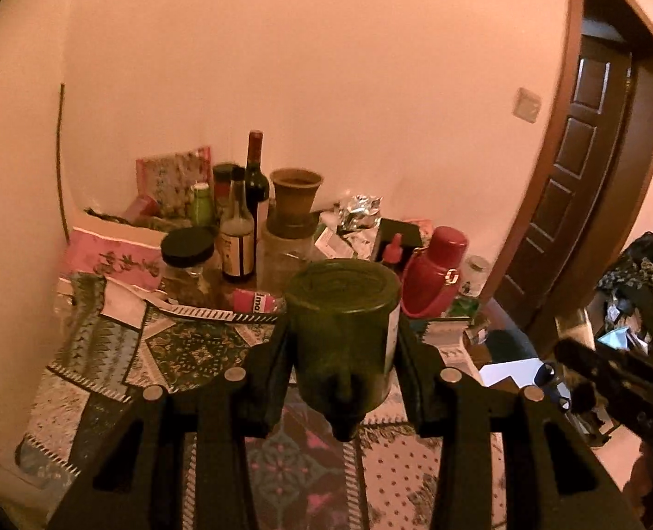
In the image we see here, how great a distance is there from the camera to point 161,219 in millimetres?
512

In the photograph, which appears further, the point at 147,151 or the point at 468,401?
the point at 147,151

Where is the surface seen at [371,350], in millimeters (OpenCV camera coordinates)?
(14, 27, 86)

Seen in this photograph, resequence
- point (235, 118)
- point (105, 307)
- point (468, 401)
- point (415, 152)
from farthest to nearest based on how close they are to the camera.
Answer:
point (415, 152) → point (235, 118) → point (105, 307) → point (468, 401)

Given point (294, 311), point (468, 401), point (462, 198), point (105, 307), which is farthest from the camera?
point (462, 198)

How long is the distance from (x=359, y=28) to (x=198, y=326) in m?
0.690

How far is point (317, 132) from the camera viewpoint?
619 mm

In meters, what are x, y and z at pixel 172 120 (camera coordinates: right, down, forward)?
(-0.395, -0.356, 0.573)

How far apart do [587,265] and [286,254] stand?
1.580m

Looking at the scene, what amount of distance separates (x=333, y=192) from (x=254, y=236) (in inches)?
10.47

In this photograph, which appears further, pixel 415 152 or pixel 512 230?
pixel 512 230

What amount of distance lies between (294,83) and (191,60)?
0.269m

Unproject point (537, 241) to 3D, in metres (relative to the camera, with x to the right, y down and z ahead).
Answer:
(1.292, -0.128, 1.396)

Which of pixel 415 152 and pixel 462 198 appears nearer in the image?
pixel 415 152

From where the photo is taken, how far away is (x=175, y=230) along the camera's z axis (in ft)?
1.388

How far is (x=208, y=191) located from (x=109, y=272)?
0.905 feet

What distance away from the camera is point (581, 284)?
1093 millimetres

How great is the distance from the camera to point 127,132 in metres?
0.573

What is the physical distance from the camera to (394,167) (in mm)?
673

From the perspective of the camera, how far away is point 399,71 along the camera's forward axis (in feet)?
1.730

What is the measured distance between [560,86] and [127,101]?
4.010 ft

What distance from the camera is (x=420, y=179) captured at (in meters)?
0.695

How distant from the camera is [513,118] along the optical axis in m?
0.575
